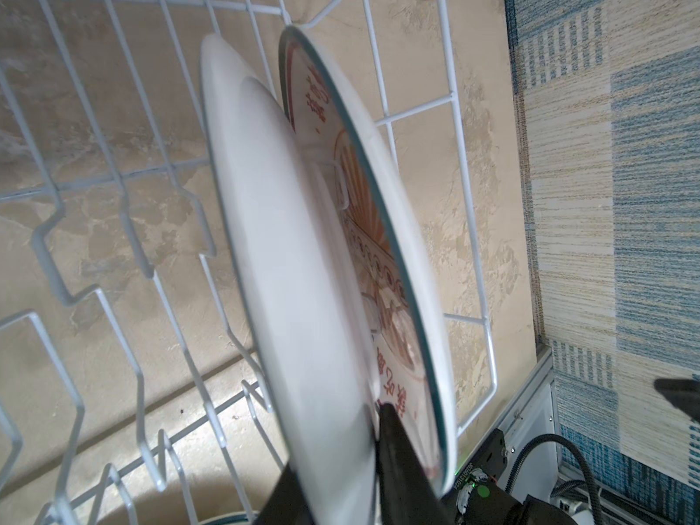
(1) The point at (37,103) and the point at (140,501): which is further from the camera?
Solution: point at (140,501)
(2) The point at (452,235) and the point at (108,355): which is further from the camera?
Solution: point at (452,235)
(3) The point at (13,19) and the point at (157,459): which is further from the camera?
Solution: point at (157,459)
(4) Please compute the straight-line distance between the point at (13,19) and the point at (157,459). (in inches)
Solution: 9.7
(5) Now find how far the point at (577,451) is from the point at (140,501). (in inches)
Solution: 20.3
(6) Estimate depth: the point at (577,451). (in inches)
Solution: 16.4
